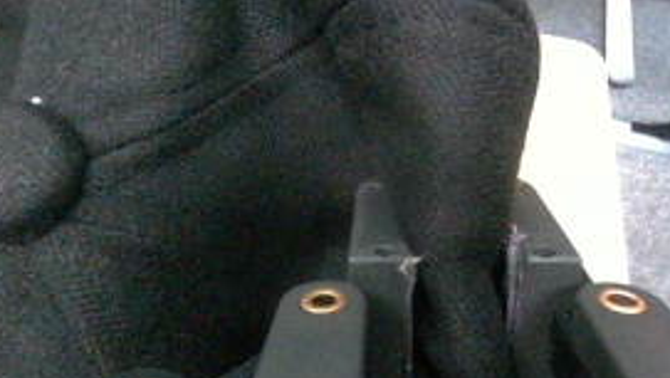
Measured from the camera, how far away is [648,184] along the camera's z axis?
1.068 meters

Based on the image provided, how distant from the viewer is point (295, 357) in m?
0.063

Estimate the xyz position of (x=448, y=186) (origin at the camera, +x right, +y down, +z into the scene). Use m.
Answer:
(0.018, 0.000, 0.082)

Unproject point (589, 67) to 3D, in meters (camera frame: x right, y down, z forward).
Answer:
(0.196, -0.093, 0.397)

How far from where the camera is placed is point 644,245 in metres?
0.971

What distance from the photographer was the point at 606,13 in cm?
148.3

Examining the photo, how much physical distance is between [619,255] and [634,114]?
3.645 ft

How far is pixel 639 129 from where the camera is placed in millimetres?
1167

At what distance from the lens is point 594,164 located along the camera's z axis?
335 mm

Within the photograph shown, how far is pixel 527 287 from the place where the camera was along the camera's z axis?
0.078m

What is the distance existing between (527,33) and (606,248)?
25.3cm

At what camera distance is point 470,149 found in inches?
3.22

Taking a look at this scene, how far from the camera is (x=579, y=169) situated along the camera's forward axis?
1.090ft

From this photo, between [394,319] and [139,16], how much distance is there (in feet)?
0.218

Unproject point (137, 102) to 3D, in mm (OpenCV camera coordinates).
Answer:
(-33, -15, 96)
